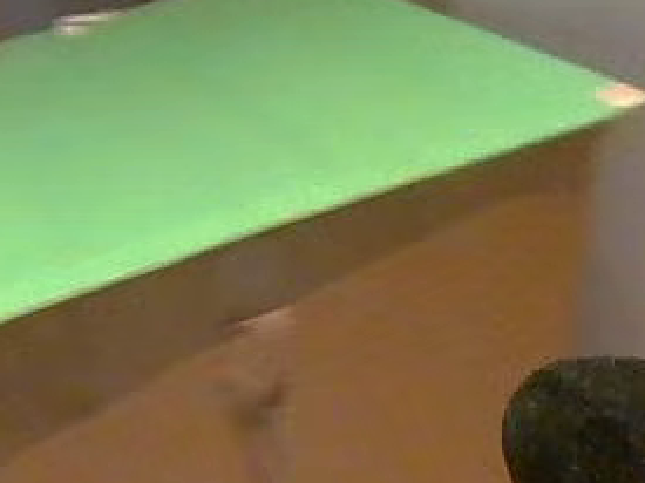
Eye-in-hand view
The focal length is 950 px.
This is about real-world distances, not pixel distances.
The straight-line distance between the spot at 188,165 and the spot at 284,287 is nine centimetres.
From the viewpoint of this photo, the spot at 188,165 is fifty-four centimetres away.
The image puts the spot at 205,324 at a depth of fifty centimetres.
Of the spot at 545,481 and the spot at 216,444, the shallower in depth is the spot at 545,481.
